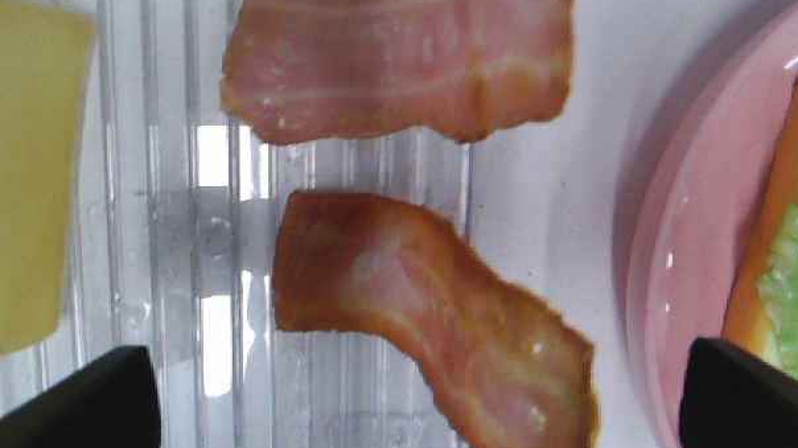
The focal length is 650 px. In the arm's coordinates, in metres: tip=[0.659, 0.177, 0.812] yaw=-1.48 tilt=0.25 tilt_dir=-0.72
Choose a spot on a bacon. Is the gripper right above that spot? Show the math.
Bacon: at (436, 352)
Spot straight below the gripper: (374, 283)
Gap right in the image ~ 0.013 m
Gap up in the image ~ -0.011 m
Image right, in the arm's axes = (cos(yaw), sin(yaw)) = (cos(-1.48), sin(-1.48)) = (0.091, -0.996)
Image up, in the arm's axes = (-sin(yaw), cos(yaw)) = (0.996, 0.091)
Move = gap right * image right + gap up * image up = 0.013 * (0.091, -0.996) + (-0.011) * (0.996, 0.091) = (-0.010, -0.014) m
New position = tip + move = (0.659, 0.177) + (-0.010, -0.014) = (0.649, 0.163) m
Distance to move = sqrt((-0.010)**2 + (-0.014)**2) = 0.017 m
Lined up (within 0.02 m)? 0.017 < 0.02, so yes
